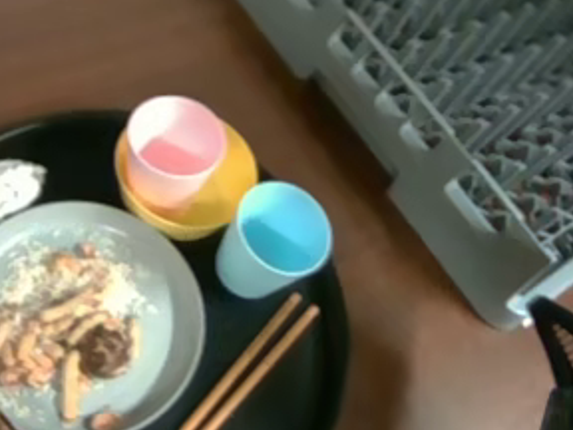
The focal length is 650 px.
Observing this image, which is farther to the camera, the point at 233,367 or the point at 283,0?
the point at 283,0

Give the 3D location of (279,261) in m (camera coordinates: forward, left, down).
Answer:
(0.535, 0.007, 0.038)

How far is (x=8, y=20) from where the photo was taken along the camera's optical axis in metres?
0.608

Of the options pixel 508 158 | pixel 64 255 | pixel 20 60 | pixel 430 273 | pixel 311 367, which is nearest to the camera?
pixel 64 255

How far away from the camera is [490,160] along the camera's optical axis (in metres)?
0.690

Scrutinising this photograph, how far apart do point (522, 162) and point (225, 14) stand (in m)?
0.365

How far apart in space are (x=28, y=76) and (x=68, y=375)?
0.291 meters

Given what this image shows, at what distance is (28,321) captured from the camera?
456mm

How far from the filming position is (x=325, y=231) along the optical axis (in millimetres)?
508

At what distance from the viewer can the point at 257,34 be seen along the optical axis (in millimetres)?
727

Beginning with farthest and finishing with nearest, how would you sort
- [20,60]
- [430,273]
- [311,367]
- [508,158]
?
[508,158] > [430,273] > [20,60] > [311,367]

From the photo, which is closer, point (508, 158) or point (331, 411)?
point (331, 411)

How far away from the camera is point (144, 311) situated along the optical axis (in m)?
0.505

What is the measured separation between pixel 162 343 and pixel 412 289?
0.252 meters

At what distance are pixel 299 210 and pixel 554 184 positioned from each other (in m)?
0.325

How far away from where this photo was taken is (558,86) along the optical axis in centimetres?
78.7

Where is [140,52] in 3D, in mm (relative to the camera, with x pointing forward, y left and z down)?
(650, 150, -166)

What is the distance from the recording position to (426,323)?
0.612 m

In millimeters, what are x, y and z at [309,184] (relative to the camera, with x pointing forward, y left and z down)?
(645, -21, -31)

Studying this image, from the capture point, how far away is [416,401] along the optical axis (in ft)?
1.861

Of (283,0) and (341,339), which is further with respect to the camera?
(283,0)

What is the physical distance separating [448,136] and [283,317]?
0.727 ft

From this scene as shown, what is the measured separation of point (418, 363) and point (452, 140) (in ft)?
0.660
